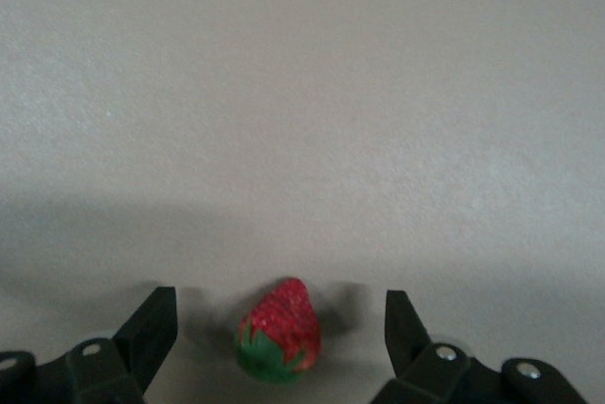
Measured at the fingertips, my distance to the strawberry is 0.024 metres.
